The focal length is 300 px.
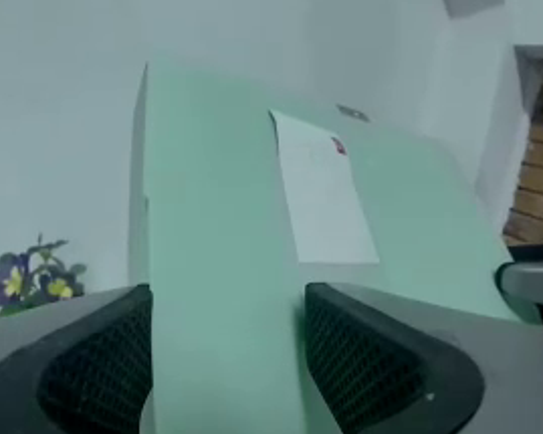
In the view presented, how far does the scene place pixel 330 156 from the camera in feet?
0.469

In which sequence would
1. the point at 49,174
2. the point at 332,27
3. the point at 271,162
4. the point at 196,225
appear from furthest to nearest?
the point at 332,27
the point at 49,174
the point at 271,162
the point at 196,225

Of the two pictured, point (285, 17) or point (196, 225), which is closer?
point (196, 225)

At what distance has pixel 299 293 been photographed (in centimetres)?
11.7

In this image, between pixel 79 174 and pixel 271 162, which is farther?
pixel 79 174

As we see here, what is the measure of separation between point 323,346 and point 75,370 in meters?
0.071

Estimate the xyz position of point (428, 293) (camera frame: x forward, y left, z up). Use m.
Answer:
(0.153, -0.079, -0.041)

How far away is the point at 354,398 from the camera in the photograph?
0.267ft

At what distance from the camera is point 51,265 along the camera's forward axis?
0.284 m

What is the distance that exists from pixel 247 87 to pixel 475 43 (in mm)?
729

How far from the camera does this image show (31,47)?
0.273 metres

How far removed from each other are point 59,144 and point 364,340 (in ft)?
1.381

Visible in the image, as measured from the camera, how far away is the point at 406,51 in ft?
1.896

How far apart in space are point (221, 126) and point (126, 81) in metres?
0.325

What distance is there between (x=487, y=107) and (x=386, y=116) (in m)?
0.227

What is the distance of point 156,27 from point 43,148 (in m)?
0.231

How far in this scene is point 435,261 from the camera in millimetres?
163

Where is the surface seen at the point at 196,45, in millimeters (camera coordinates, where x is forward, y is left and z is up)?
(377, 103, 242)

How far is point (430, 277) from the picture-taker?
0.517ft

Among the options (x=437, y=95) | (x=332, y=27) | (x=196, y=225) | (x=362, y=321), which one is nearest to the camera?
(x=362, y=321)

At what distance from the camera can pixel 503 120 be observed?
1.954 ft

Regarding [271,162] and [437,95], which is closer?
[271,162]

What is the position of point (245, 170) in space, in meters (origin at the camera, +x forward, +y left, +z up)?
(0.117, 0.010, 0.018)
